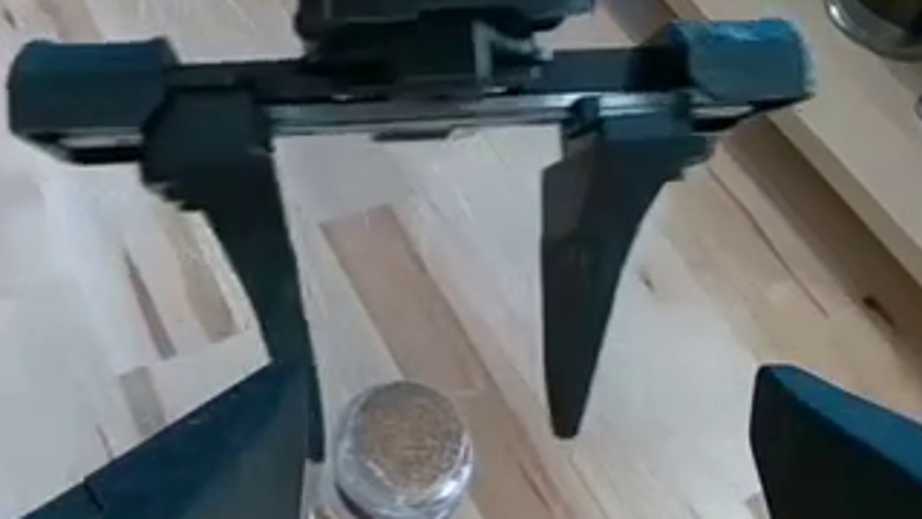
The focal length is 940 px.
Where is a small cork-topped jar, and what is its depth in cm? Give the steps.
Location: (401, 459)
Opposite edges: (332, 450), (453, 511)
Apparent span = √((453 − 332)² + (511 − 450)²) = 136 px
Actual span ≈ 3.6 cm
Depth = focal length × actual span / apparent span = 940 × 3.6 / 136 = 24.9 cm
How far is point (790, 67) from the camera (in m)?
0.213
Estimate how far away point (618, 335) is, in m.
0.352
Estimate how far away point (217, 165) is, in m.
0.200
